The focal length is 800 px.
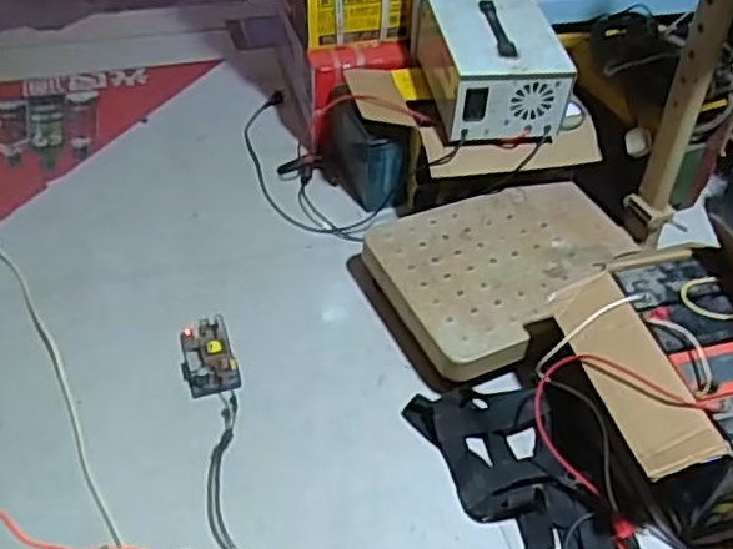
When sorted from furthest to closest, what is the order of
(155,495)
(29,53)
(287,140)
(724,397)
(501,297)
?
(29,53) > (287,140) > (501,297) > (155,495) > (724,397)

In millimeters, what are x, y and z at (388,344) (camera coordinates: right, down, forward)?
(35, 108, 1225)

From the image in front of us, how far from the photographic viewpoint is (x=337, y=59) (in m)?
1.44

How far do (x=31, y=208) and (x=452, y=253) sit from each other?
0.73 m

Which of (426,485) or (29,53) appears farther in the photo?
(29,53)

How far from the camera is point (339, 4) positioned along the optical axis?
1.40 m

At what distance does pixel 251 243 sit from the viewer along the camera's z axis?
1.38m

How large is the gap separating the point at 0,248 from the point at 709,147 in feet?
3.94

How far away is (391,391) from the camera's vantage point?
1158 mm

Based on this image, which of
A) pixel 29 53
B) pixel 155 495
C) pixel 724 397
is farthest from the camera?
pixel 29 53

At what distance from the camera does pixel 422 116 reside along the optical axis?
1.31 meters

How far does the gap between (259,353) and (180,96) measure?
703 millimetres

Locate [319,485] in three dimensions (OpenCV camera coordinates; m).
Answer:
(-0.061, 0.275, 1.046)

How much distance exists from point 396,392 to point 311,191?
1.525 ft

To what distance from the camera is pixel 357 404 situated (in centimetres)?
114.3

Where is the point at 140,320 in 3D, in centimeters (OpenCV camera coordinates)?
(-34.3, 7.0, 125.4)

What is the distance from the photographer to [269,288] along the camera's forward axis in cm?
130.7

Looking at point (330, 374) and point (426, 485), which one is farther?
point (330, 374)

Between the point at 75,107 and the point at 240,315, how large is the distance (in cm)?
65.4

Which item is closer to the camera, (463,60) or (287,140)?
(463,60)

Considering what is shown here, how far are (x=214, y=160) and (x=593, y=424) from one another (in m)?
0.86

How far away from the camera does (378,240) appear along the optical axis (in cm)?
124.8

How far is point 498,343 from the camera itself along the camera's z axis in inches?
43.99
